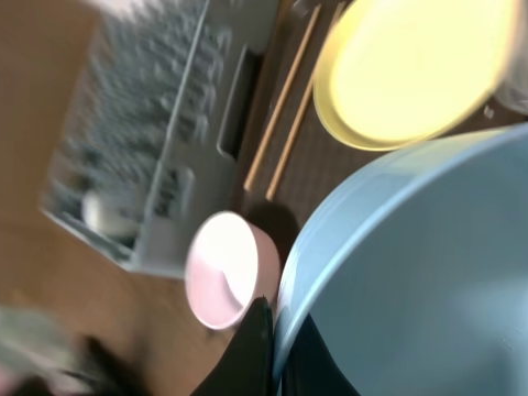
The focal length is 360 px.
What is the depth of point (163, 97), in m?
0.637
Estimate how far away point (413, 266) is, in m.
0.124
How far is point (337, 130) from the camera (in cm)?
35.3
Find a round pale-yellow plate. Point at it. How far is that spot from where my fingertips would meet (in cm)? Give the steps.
Where the fingertips would meet: at (272, 327), depth ≈ 9.5 cm
Round pale-yellow plate: at (416, 54), depth ≈ 31.9 cm
Ahead = object depth − fingertip depth = 31.9 − 9.5 = 22.4 cm
Right of the fingertips ≈ 12.9 cm
Down from the fingertips ≈ -16.3 cm
Total distance = √(ahead² + right² + down²) = √(22.4² + 12.9² + (-16.3)²) = 30.6 cm
